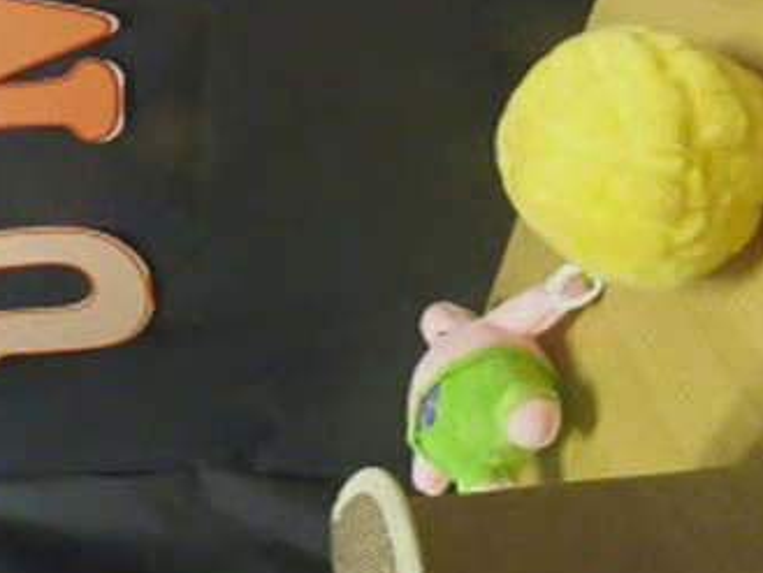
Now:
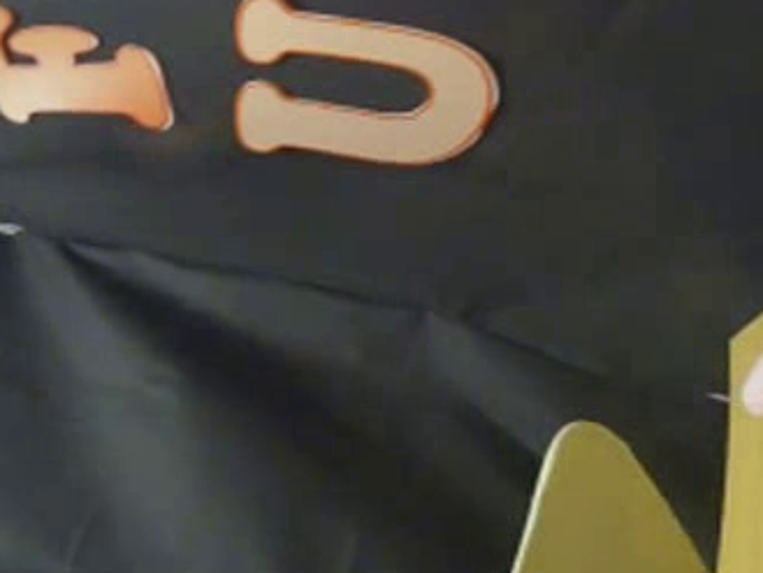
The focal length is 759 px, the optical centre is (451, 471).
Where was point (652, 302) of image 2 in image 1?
[369, 417]
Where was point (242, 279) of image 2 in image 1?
[23, 503]
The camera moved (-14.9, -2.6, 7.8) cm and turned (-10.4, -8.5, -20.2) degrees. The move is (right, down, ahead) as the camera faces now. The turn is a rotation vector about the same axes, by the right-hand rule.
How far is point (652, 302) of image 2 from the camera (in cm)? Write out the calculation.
Same point in image 1: (369, 417)
Lens distortion: too large to triangulate
Depth ≈ 90.9 cm
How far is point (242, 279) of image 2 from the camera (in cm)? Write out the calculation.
Same point in image 1: (23, 503)
Lens distortion: too large to triangulate
Depth ≈ 100.6 cm
